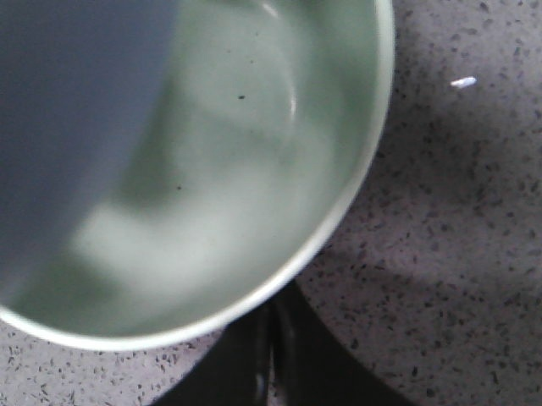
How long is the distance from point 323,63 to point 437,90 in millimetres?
42

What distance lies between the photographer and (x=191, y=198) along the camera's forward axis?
141mm

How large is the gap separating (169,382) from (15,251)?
0.070 m

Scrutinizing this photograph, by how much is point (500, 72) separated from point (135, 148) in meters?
0.123

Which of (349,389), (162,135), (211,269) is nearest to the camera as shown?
(349,389)

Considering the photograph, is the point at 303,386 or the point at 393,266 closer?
the point at 303,386

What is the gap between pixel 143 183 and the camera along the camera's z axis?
0.144 m

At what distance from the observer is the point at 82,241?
0.129 metres

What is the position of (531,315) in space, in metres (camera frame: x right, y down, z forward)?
(0.079, 0.037, 0.127)

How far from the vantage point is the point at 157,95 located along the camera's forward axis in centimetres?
14.9

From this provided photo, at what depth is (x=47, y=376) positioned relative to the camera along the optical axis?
0.160 meters

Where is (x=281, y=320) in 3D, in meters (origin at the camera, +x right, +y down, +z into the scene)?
(0.003, 0.027, 0.088)

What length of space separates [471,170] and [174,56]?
4.17 inches

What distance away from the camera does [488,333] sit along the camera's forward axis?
129mm

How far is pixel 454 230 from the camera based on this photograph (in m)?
0.133

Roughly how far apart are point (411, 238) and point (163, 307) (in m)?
0.080

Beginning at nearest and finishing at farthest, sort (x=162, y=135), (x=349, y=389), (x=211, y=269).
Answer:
(x=349, y=389), (x=211, y=269), (x=162, y=135)

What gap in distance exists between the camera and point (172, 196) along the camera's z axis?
0.142 meters

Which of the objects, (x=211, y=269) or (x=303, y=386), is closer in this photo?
(x=303, y=386)

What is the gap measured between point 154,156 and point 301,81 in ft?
0.188

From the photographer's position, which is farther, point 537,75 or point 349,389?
point 537,75

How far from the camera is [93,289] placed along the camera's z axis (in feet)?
0.368

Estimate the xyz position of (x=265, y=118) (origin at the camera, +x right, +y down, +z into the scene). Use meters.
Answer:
(-0.001, -0.025, 0.139)
